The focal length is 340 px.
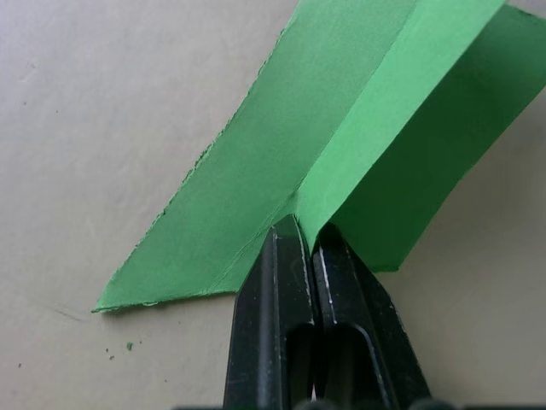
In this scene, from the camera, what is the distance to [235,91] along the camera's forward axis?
0.116m

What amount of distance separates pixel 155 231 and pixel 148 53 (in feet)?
0.216

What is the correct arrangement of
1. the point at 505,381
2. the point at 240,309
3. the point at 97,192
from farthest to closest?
the point at 97,192, the point at 505,381, the point at 240,309

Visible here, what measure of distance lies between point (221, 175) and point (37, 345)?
81 mm

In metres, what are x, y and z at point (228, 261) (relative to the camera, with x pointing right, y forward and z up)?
(-0.013, 0.099, -0.017)

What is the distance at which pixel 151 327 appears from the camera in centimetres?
10.4

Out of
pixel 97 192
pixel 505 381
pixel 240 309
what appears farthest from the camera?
pixel 97 192

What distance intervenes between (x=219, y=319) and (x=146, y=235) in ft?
0.117

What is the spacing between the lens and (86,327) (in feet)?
0.349

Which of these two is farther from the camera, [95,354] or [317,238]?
[95,354]

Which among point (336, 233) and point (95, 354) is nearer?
point (336, 233)

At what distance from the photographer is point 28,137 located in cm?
12.2

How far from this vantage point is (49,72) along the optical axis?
0.126 meters

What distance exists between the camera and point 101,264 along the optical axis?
10.9 centimetres

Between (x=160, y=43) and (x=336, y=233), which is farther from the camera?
(x=160, y=43)

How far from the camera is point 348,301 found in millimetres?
63

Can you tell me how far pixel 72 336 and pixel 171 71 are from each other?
9.5 centimetres

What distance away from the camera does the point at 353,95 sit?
0.103 metres

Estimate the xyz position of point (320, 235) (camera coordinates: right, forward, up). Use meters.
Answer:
(0.011, 0.080, -0.007)

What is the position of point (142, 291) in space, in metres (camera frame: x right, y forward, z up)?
(-0.042, 0.106, -0.028)

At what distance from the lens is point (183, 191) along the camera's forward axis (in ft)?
0.344

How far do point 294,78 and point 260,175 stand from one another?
3.2cm
